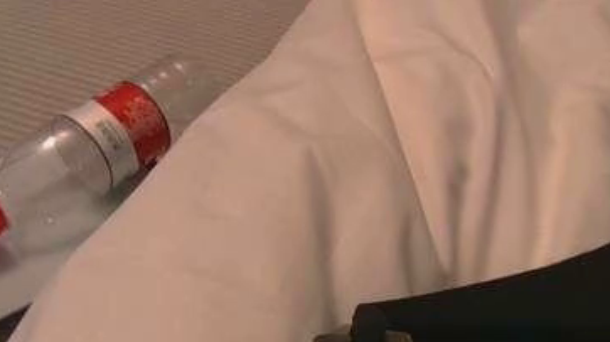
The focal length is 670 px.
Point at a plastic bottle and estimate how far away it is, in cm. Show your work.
Position in the image: (100, 145)
Edge pixels: (6, 232), (190, 59)
Span in the image = √((190 − 6)² + (232 − 59)²) = 253 px
True span ≈ 19.3 cm
Distance from the camera = focal length × true span ÷ span in the image = 670 × 19.3 ÷ 253 = 51.1 cm
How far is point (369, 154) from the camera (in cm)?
28.2
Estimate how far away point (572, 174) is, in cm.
31.4
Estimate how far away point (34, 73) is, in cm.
61.6
